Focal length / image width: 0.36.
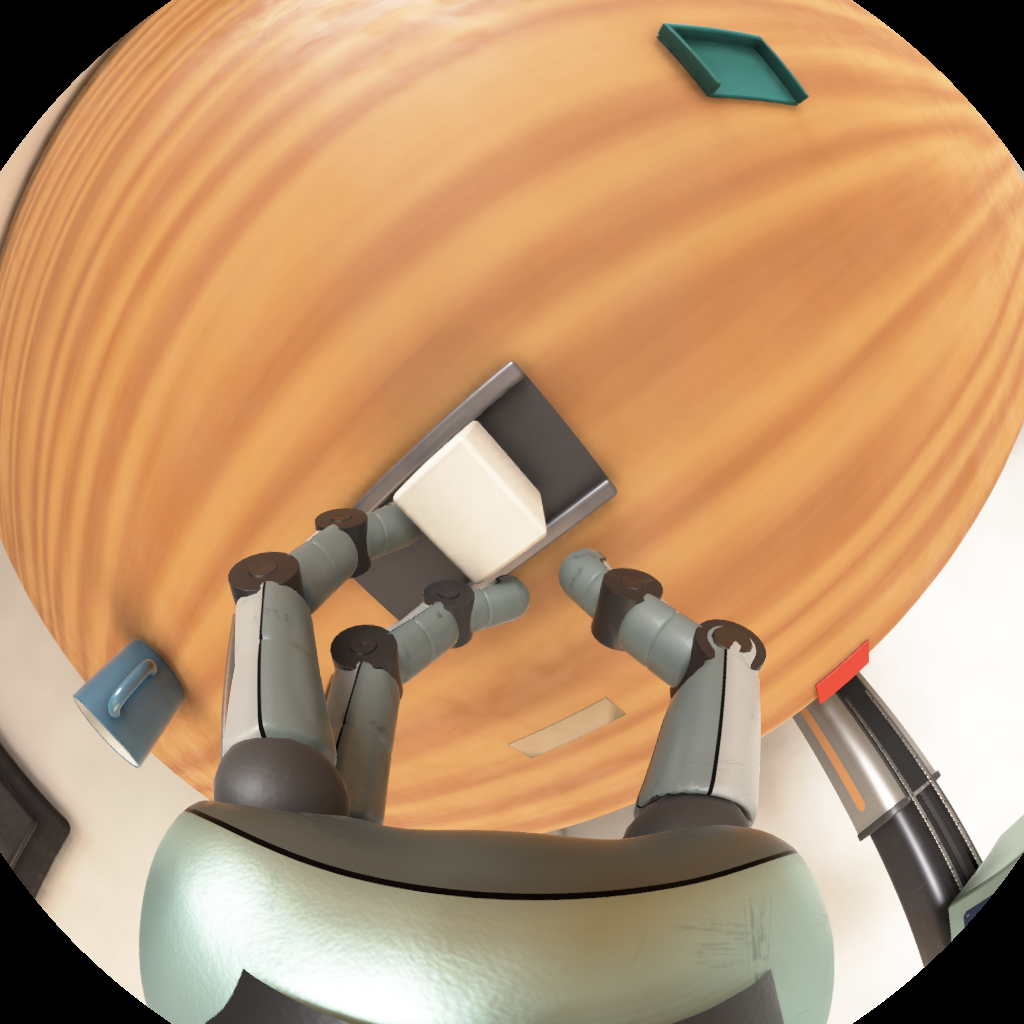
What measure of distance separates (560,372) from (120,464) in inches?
11.05

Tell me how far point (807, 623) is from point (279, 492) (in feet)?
1.026

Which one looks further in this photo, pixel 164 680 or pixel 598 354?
pixel 164 680

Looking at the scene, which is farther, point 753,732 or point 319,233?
point 319,233

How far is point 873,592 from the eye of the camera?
171 millimetres

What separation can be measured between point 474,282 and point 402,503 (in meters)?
0.087

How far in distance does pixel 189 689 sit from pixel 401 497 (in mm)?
335

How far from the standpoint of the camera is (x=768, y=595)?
16.9 centimetres

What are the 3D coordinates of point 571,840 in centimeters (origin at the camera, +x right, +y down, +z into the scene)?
(0.7, 3.6, 2.9)

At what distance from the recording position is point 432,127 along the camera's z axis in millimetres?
92

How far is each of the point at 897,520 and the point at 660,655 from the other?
0.765 feet

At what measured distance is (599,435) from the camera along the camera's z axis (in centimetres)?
14.1

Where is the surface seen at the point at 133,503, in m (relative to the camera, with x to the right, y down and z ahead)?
(-0.255, -0.006, 0.156)

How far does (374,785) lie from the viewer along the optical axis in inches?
2.06

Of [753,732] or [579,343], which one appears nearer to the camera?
[753,732]

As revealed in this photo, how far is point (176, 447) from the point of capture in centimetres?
14.3

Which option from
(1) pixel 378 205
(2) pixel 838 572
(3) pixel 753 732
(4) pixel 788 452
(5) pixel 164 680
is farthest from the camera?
(5) pixel 164 680

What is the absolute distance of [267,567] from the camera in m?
0.069

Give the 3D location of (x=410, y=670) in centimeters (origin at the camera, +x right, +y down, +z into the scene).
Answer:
(-2.7, 4.1, 8.8)

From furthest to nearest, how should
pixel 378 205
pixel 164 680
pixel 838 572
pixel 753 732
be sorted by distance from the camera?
pixel 164 680 → pixel 838 572 → pixel 378 205 → pixel 753 732

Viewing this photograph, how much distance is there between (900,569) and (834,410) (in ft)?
0.537

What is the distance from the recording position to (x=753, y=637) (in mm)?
76

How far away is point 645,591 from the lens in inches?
3.84
